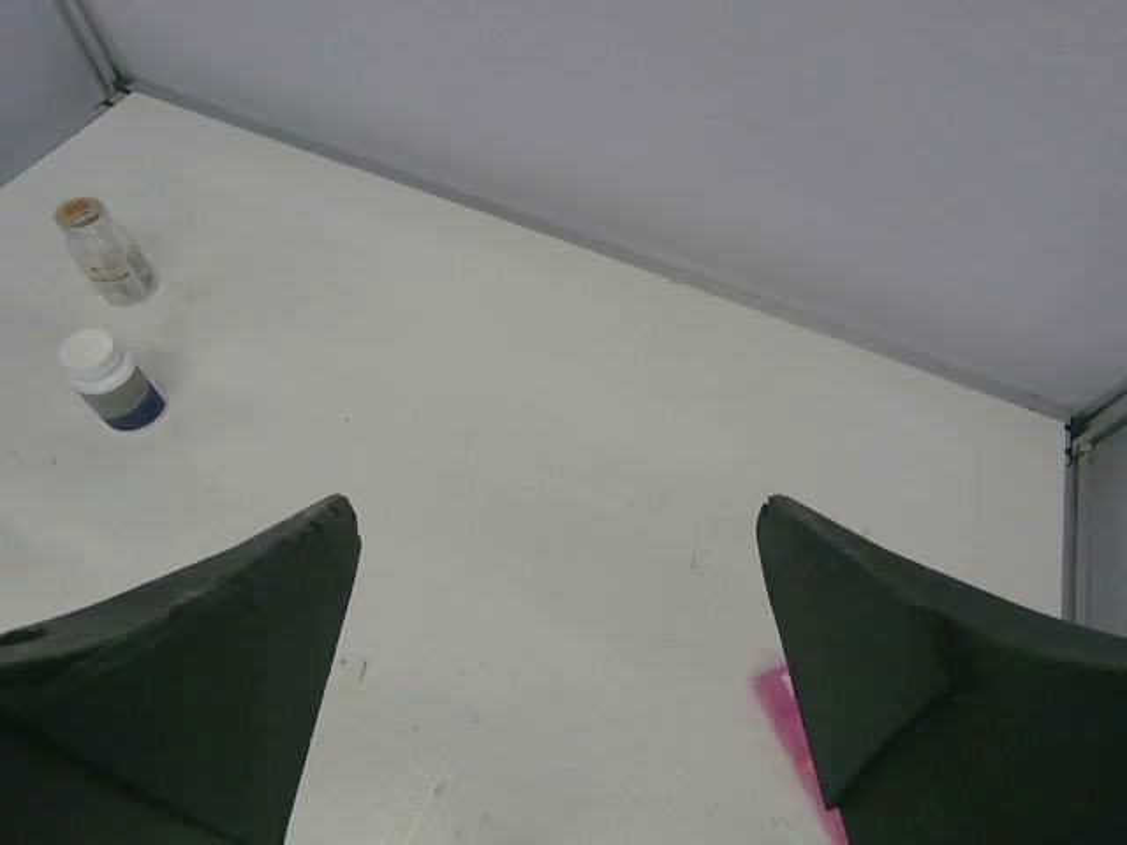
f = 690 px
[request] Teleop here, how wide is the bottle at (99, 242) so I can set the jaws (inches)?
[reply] 1.9 inches.
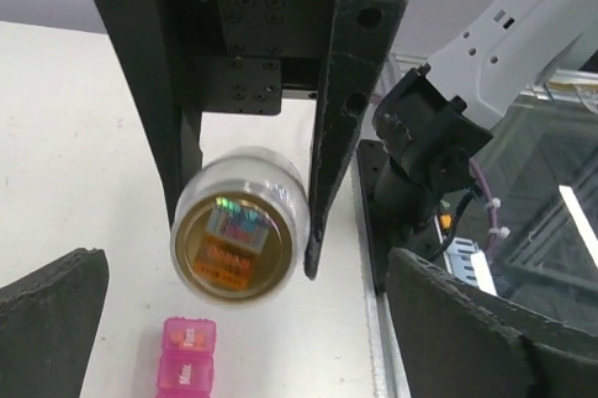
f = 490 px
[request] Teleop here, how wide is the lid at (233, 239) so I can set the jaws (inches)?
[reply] 1.5 inches.
